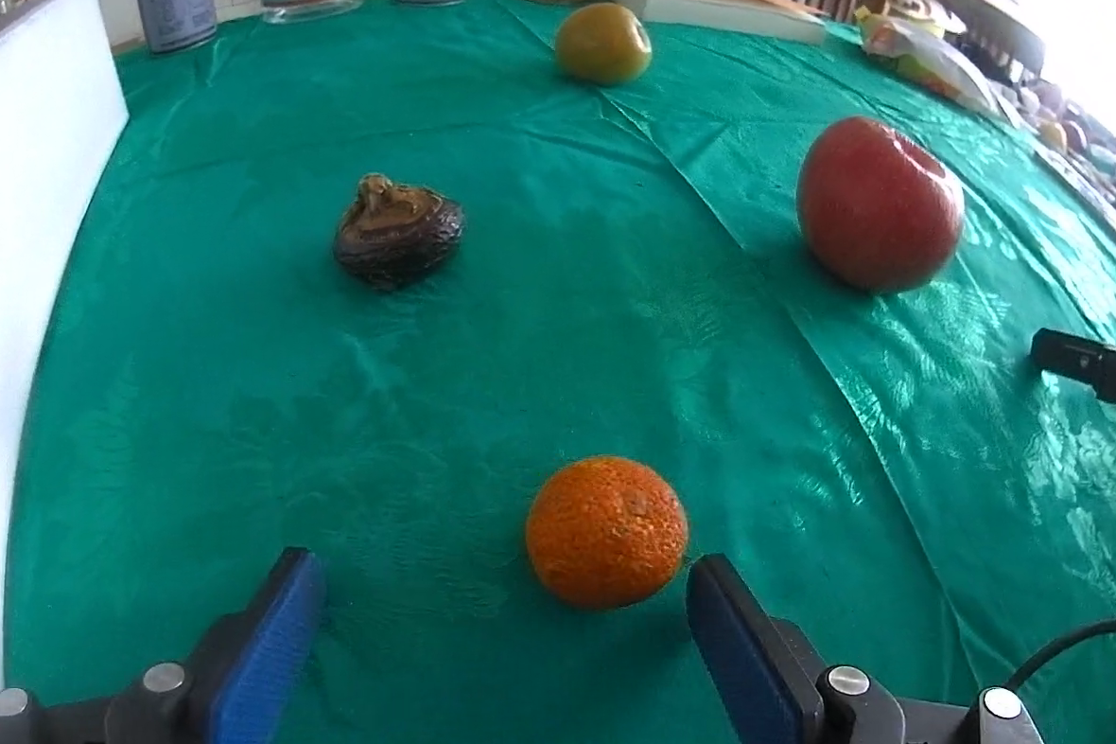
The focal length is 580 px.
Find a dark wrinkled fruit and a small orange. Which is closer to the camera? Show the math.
Dark wrinkled fruit: at (399, 232), depth ~ 15.9 cm
Small orange: at (607, 533), depth ~ 10.3 cm
Depths: 10.3 < 15.9
Closer to the camera: small orange
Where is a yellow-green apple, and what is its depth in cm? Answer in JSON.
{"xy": [602, 43], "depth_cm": 25.7}
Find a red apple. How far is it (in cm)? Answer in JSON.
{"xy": [880, 203], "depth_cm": 15.6}
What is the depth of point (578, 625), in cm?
11.6
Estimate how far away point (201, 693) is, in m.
0.066
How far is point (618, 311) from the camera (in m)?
0.174
